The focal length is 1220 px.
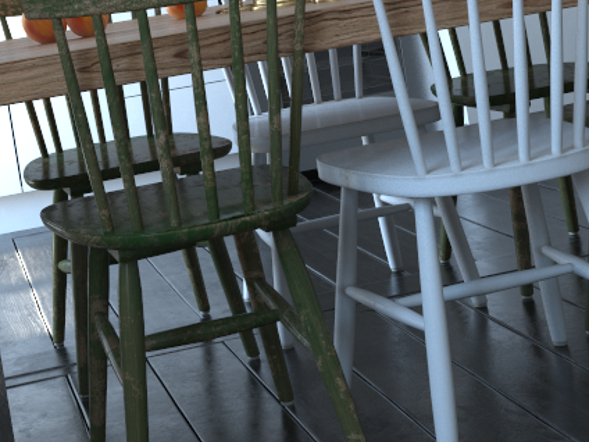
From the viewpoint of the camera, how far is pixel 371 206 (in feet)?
12.8

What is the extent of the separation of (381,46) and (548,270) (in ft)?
7.42

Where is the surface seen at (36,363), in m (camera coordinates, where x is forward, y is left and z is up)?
(2.74, 0.57, -0.31)

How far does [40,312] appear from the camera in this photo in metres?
3.21

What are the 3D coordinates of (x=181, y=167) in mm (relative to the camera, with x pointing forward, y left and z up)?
(2516, 231, 108)

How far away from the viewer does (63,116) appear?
421cm

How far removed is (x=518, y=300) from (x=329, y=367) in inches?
36.9

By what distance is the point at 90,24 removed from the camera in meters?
2.29

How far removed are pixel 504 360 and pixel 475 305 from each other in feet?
1.14

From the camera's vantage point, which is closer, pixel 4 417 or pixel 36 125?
pixel 4 417

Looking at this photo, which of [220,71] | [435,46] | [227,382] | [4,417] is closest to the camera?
[435,46]

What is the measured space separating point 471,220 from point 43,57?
2.02 meters

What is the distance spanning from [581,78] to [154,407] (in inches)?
40.1

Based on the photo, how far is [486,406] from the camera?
2.21 meters

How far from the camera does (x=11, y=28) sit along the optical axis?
13.5 ft

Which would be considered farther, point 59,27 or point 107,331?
point 107,331

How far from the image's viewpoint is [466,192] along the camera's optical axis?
1.92 metres

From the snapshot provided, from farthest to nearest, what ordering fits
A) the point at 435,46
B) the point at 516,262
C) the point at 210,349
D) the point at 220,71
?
the point at 220,71
the point at 516,262
the point at 210,349
the point at 435,46

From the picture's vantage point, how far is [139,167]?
246 cm

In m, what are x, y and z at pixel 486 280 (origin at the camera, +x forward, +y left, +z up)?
(2.18, -0.32, -0.09)

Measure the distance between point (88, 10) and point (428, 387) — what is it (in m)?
1.02

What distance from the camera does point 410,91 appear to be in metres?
4.41

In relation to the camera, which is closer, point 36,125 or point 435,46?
point 435,46
